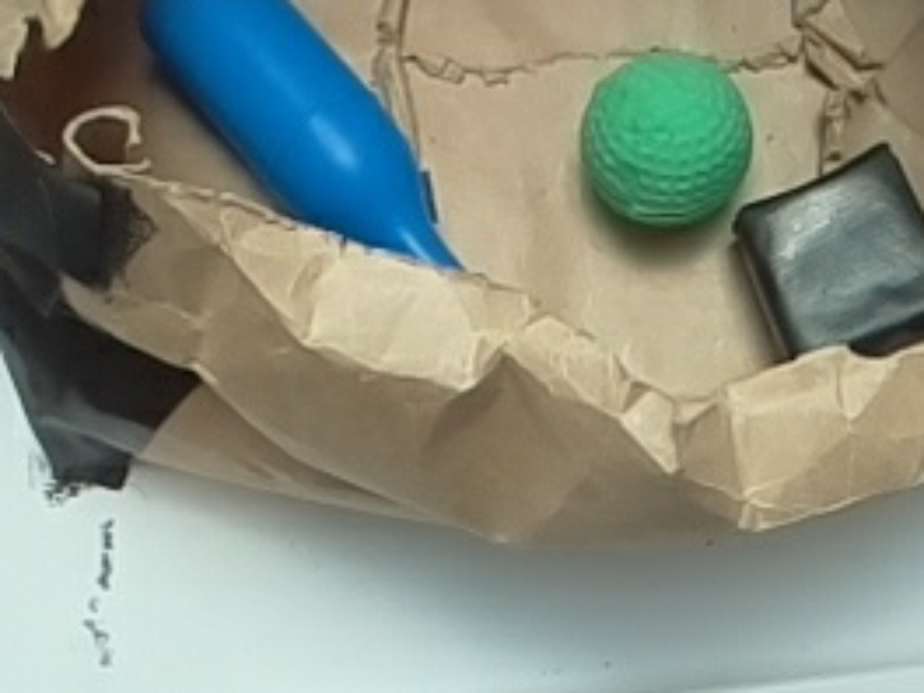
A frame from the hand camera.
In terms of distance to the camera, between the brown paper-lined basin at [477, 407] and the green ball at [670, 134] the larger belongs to the green ball.
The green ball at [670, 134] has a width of 4.0 centimetres.
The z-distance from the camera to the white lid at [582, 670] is 28.8 centimetres.
